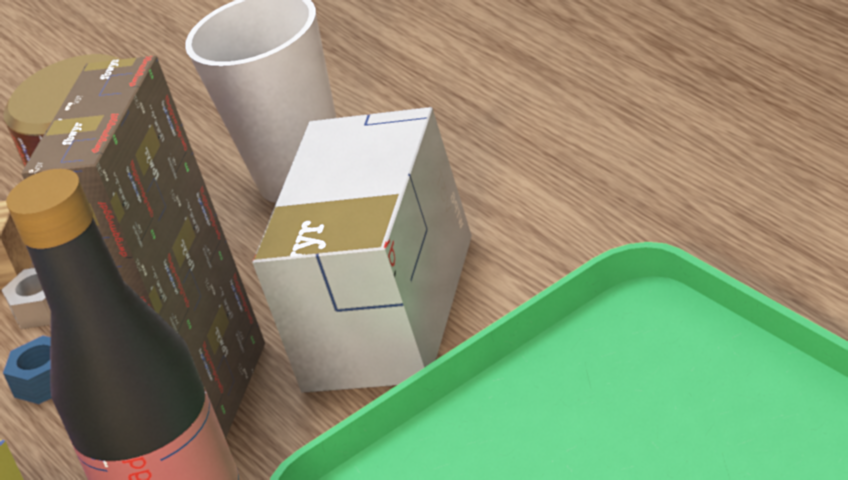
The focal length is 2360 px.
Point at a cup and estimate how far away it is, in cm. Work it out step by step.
Position in the image: (266, 83)
Opposite edges: (222, 118), (325, 65)
Size in pixels = √((325 - 222)² + (118 - 65)²) = 116 px
True size ≈ 6.3 cm
Distance = focal length · true size / size in pixels = 2360 · 6.3 / 116 = 128.2 cm
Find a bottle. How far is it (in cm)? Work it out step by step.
Position in the image: (113, 350)
Opposite edges: (51, 362), (161, 317)
Size in pixels = √((161 - 51)² + (362 - 317)²) = 119 px
True size ≈ 4.8 cm
Distance = focal length · true size / size in pixels = 2360 · 4.8 / 119 = 95.2 cm
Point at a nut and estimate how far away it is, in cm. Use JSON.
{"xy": [30, 371], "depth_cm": 121.7}
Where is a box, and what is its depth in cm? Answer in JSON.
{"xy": [364, 250], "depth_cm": 110.7}
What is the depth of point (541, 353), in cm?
114.0
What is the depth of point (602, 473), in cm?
105.8
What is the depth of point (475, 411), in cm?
111.7
